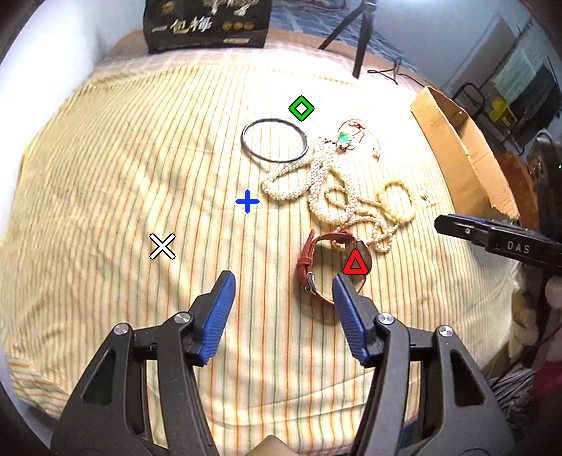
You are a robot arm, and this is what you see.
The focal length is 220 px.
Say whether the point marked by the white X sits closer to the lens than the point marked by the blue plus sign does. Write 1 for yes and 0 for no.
1
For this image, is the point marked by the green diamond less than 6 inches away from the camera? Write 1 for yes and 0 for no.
0
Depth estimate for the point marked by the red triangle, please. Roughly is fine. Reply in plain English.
Around 7 inches.
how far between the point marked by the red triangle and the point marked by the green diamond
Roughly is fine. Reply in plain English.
Around 8 inches, point to point.
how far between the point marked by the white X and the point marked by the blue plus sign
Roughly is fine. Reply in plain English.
roughly 3 inches
